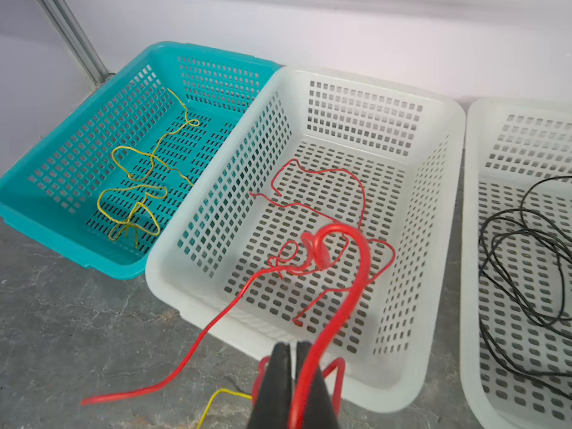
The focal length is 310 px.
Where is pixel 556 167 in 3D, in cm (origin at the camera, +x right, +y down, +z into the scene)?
(35.6, -5.9, 39.4)

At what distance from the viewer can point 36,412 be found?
14.13 inches

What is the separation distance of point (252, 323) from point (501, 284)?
0.941 ft

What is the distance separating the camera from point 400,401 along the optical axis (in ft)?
0.77

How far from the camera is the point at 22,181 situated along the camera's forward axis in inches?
15.89

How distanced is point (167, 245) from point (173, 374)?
0.15 m

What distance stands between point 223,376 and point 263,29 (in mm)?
465

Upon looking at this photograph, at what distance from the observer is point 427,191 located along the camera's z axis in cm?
36.8

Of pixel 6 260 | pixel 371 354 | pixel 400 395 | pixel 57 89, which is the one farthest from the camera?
pixel 57 89

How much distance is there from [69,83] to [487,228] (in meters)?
0.83

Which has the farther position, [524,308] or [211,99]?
[211,99]

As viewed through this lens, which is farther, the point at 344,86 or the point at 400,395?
the point at 344,86

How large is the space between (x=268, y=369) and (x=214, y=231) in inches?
11.90

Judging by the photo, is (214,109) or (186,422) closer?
(186,422)

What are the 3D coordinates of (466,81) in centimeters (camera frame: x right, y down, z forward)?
(26.0, -18.1, 42.4)

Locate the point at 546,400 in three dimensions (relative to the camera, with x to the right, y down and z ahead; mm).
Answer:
(249, 165, 306)

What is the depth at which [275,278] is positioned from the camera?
39.1 cm

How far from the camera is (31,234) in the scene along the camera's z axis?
346mm

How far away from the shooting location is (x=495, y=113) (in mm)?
374

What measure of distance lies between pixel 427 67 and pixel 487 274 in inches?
10.89

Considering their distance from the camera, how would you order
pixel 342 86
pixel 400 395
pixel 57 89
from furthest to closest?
pixel 57 89, pixel 342 86, pixel 400 395

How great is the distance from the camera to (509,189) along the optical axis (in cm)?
41.8

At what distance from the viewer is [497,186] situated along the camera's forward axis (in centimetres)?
42.2
